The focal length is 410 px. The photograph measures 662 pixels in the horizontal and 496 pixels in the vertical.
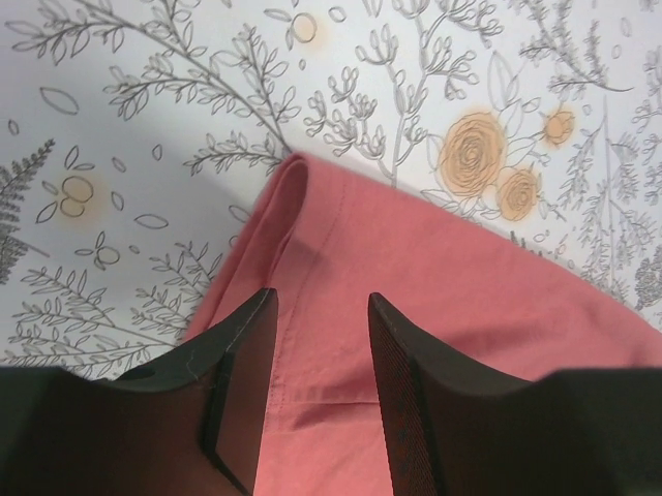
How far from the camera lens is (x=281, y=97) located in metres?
0.14

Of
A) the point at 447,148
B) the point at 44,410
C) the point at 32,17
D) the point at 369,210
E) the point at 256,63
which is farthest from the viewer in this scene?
the point at 447,148

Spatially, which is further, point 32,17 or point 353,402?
point 353,402

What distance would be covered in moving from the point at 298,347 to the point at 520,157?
14.3 centimetres

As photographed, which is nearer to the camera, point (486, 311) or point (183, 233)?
point (183, 233)

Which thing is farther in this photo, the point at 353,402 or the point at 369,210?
the point at 353,402

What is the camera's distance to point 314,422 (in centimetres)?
19.5

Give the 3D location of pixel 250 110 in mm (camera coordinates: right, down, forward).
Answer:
(-25, -50, 142)

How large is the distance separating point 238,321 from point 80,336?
75 millimetres

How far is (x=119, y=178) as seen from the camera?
13.3 cm

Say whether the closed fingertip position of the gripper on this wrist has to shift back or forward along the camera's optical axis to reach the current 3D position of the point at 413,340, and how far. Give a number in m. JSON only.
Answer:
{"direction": "back", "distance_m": 0.053}

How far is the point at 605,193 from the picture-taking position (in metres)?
0.24

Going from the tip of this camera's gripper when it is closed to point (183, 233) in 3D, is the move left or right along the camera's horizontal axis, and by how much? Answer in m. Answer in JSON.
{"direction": "left", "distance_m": 0.049}

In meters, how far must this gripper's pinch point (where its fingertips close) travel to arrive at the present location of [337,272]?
0.02

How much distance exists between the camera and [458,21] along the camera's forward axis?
6.40 inches

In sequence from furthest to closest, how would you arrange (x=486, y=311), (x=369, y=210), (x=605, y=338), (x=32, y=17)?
1. (x=605, y=338)
2. (x=486, y=311)
3. (x=369, y=210)
4. (x=32, y=17)

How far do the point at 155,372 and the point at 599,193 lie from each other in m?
0.26

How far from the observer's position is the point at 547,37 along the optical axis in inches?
7.19

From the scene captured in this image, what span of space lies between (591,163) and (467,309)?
108mm

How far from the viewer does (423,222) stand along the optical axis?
0.589 feet

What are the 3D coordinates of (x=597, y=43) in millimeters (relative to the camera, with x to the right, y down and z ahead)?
(134, -102, 196)

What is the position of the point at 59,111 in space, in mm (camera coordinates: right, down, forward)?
(-79, -42, 121)

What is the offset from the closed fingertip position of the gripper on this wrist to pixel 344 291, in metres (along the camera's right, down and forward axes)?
(0.011, 0.000, 0.029)

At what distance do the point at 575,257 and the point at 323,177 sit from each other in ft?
0.61

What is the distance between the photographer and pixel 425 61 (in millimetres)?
163

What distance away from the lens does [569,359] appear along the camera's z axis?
26.4 centimetres

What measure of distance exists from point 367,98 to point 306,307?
0.09 metres
